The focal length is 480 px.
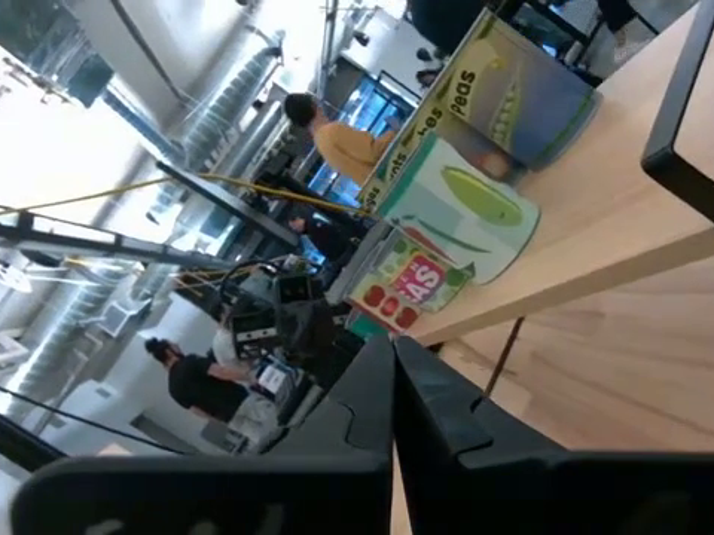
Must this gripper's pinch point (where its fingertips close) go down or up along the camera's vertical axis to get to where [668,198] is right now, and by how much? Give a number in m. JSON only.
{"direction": "up", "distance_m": 0.045}

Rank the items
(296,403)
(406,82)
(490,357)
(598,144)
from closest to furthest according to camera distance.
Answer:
(598,144), (490,357), (296,403), (406,82)

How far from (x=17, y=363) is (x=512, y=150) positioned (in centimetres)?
458.8

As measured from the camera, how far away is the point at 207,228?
4478 millimetres

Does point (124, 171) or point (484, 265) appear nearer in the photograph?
point (484, 265)

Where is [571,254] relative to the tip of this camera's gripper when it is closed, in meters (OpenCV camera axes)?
(0.092, -0.025, 0.117)

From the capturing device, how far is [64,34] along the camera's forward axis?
2173 millimetres

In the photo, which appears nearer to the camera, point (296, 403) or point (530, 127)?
point (530, 127)

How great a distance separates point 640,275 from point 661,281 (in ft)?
0.822

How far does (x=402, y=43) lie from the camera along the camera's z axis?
4.193 meters

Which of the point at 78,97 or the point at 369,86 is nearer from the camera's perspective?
the point at 78,97

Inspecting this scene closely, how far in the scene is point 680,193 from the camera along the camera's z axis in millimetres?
146

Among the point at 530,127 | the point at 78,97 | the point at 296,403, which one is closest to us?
the point at 530,127

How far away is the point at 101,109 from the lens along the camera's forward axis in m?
3.043

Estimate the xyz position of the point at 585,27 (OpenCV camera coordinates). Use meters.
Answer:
(2.124, -2.238, 4.504)

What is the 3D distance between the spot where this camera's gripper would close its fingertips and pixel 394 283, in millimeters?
252

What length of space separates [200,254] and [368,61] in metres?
2.294

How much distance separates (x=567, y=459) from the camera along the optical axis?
0.038 metres

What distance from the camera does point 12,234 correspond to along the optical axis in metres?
2.480

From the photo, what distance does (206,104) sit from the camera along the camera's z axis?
403.7 centimetres

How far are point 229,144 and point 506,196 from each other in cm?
445.6

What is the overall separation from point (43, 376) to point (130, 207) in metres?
1.630

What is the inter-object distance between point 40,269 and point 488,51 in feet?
14.273

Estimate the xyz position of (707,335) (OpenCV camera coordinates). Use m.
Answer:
(0.232, 0.045, 0.321)

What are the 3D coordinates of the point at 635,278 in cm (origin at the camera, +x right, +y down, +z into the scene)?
(10.9, 0.4, 18.9)

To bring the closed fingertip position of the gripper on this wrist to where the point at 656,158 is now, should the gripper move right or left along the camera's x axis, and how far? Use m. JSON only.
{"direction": "right", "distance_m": 0.079}

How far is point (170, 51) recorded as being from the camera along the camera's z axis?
11.176ft
